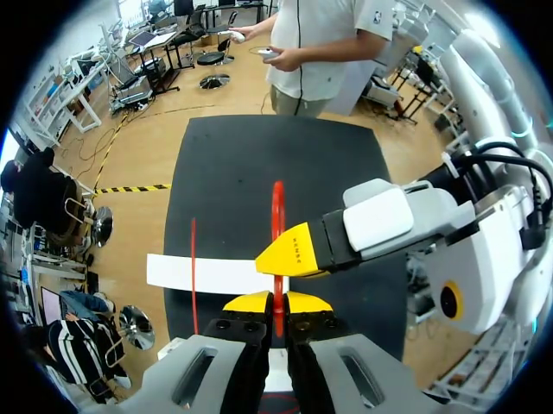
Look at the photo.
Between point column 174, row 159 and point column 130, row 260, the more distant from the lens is point column 174, row 159.
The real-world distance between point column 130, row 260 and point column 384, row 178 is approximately 166 cm.
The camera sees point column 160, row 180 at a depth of 124 cm.
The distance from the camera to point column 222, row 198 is 45 cm.
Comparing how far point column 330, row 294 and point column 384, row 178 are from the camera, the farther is point column 384, row 178.
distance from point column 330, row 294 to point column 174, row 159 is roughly 150 cm
